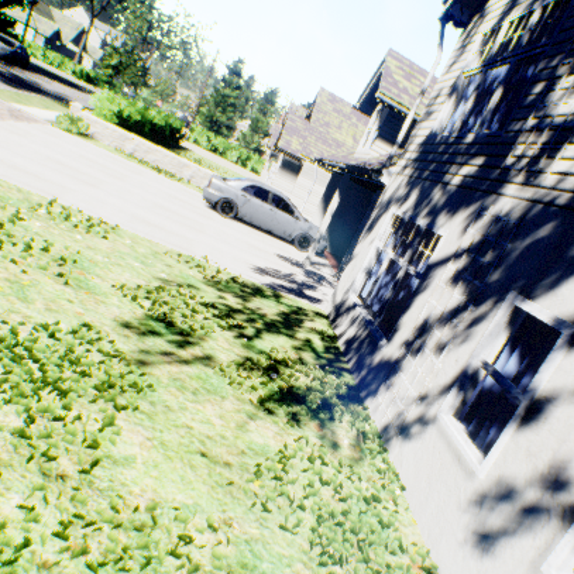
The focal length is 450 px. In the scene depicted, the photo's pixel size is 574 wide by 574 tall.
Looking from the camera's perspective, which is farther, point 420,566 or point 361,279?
point 361,279

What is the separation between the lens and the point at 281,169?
87.8 feet

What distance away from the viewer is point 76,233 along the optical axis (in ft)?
28.1

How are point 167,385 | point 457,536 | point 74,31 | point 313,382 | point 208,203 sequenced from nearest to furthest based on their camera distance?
point 457,536
point 167,385
point 313,382
point 208,203
point 74,31

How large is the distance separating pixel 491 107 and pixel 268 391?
5.40 metres

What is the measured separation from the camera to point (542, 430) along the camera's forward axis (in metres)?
3.44

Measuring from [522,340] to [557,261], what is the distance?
889 mm

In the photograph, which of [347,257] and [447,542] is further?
[347,257]

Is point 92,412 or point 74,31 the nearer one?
point 92,412

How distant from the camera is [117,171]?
15892mm

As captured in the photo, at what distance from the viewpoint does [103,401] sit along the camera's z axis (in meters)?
4.44

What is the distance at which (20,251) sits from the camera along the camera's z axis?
684cm

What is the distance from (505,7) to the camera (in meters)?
7.64

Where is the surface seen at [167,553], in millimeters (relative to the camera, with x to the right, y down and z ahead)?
(-812, 1843, 3121)

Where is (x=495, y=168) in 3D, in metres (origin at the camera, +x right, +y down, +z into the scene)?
(2.79, -1.57, 5.83)

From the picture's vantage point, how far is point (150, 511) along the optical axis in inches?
135

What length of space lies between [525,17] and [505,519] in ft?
23.5

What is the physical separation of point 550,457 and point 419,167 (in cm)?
644

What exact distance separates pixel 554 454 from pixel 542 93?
14.7 ft

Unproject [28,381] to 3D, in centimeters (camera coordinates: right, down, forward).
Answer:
(-225, 85, 424)

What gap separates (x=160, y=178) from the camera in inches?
728

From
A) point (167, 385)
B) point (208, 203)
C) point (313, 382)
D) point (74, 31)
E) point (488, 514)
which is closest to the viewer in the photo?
point (488, 514)

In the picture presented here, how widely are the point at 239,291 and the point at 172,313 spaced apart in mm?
2582
